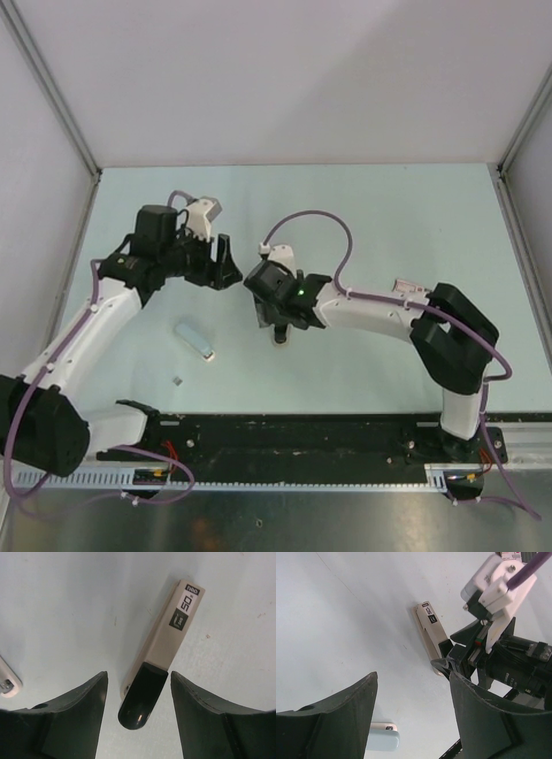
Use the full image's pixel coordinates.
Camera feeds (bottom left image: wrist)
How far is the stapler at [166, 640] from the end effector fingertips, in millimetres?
40
